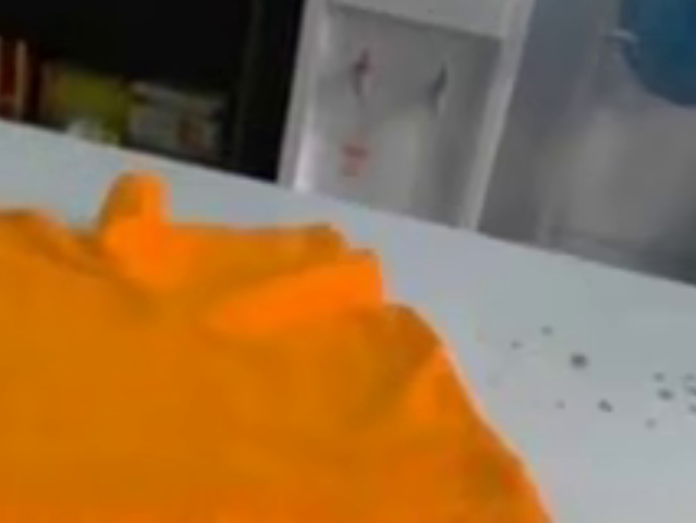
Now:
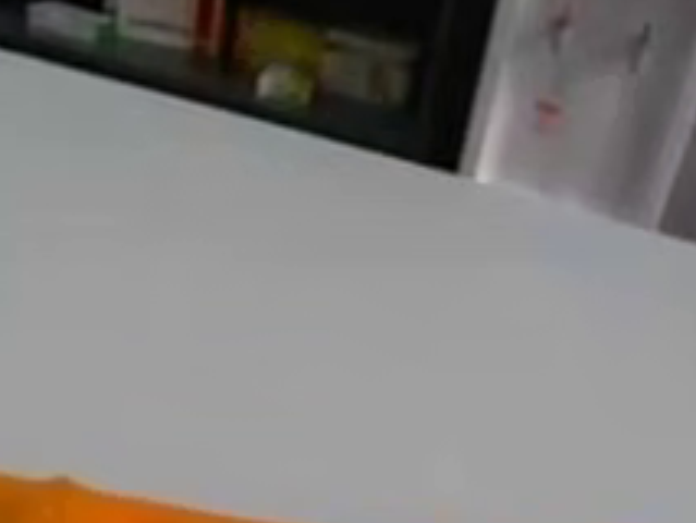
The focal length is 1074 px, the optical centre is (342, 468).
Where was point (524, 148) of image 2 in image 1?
[336, 187]
